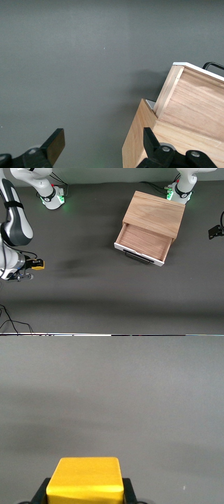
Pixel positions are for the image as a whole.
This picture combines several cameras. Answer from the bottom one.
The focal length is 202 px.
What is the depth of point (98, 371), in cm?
35.7
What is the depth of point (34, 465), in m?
0.416
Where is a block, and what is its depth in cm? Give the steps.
Location: (84, 494)
Opposite edges: (47, 500), (123, 500)
Size in the image = 123 − 47 = 76 px
Actual size ≈ 4.9 cm
Depth = focal length × actual size ÷ size in the image = 202 × 4.9 ÷ 76 = 13.0 cm
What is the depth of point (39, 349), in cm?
35.0
